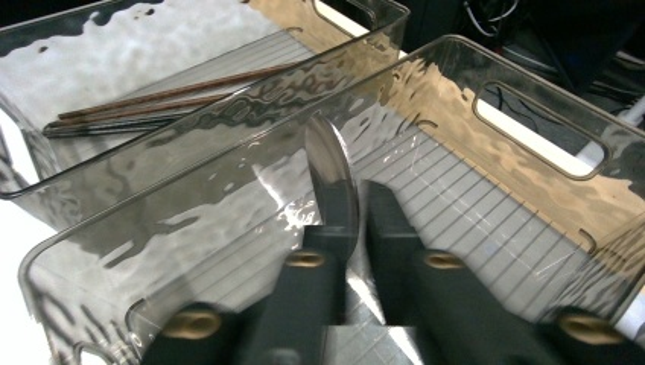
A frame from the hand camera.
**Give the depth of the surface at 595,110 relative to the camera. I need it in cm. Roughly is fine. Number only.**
18

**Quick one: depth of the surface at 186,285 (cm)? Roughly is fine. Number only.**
19

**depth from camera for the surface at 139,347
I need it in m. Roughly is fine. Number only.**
0.17

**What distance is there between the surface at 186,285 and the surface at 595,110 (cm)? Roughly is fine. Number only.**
25

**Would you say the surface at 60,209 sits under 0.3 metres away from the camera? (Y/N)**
Y

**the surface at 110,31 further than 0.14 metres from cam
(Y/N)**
Y

